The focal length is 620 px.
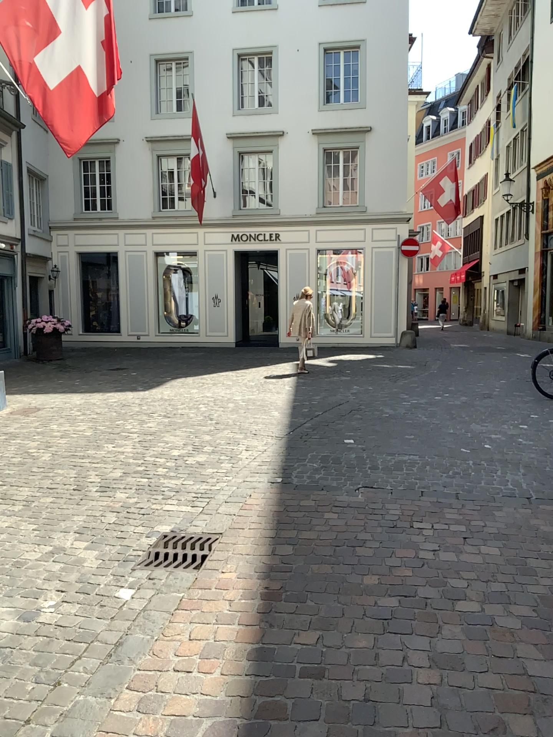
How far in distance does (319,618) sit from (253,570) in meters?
0.62

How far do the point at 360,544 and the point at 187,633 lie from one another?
49.2 inches

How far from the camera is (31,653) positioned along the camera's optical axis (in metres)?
2.53

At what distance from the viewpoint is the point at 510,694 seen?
2213 mm

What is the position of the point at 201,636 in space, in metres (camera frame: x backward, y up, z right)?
(-2.64, -1.16, -0.33)

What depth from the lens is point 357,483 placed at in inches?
187

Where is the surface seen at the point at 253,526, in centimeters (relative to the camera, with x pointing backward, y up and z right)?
(-390, -102, -15)

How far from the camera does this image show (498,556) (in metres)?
3.36

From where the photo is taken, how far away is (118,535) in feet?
12.4

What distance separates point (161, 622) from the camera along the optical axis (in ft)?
9.15

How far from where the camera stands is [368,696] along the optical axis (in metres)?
2.20

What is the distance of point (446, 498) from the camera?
14.4 feet

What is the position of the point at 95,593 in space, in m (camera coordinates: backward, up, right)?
(-3.05, -1.12, -0.90)

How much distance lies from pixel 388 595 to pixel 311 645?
56 cm

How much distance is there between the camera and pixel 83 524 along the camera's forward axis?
3.97 m
